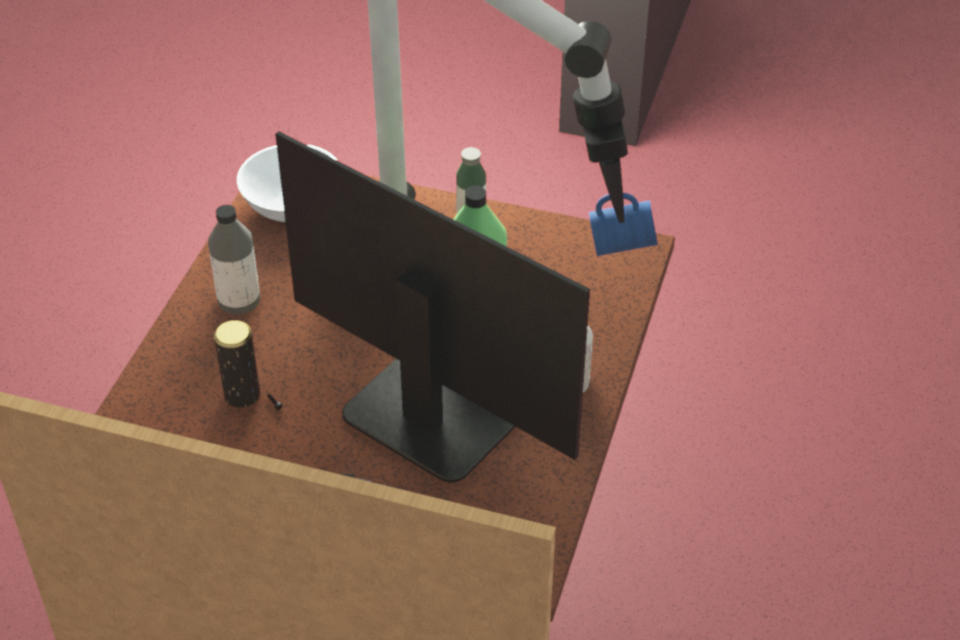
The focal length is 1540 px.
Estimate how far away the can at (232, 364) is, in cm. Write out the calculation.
Real size ≈ 5.2 cm
Edge pixels: (219, 367), (255, 361)
Size in pixels = √((255 − 219)² + (367 − 361)²) = 36 px
Distance from the camera = focal length × real size / size in pixels = 1540 × 5.2 / 36 = 222.4 cm
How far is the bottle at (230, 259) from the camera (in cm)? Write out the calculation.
Real size ≈ 6.3 cm
Edge pixels: (211, 262), (253, 256)
Size in pixels = √((253 − 211)² + (262 − 256)²) = 42 px
Distance from the camera = focal length × real size / size in pixels = 1540 × 6.3 / 42 = 231.0 cm
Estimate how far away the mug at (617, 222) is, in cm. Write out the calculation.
Real size ≈ 9.3 cm
Edge pixels: (591, 227), (652, 216)
Size in pixels = √((652 − 591)² + (227 − 216)²) = 62 px
Distance from the camera = focal length × real size / size in pixels = 1540 × 9.3 / 62 = 231.0 cm
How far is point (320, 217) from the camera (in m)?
2.110
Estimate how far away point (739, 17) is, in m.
4.116
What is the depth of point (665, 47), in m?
3.862
